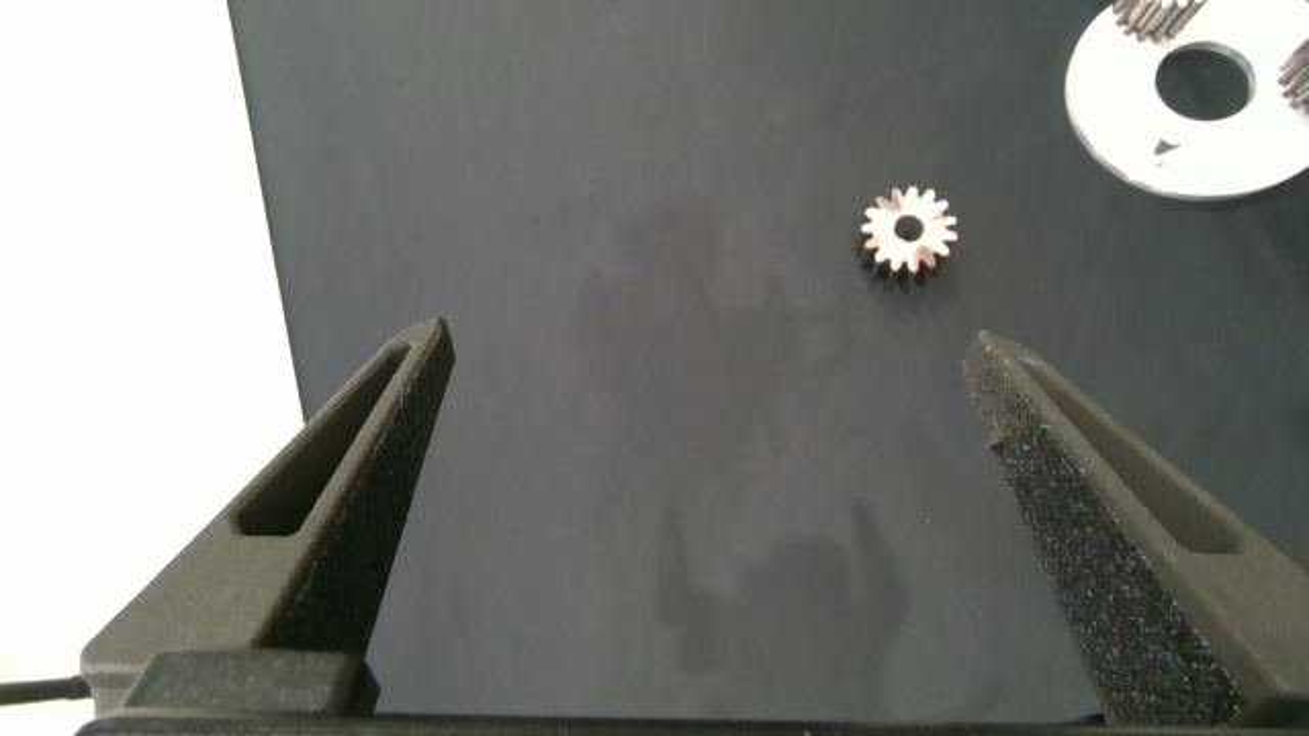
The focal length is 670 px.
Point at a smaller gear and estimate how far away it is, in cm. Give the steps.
Pixel: (911, 223)
Opposite edges: (862, 230), (952, 230)
Size in the image = 952 - 862 = 90 px
Real size ≈ 4.8 cm
Depth = focal length · real size / size in the image = 670 · 4.8 / 90 = 35.7 cm
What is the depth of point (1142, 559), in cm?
7.8
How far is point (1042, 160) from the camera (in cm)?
38.9
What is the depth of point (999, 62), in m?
0.41
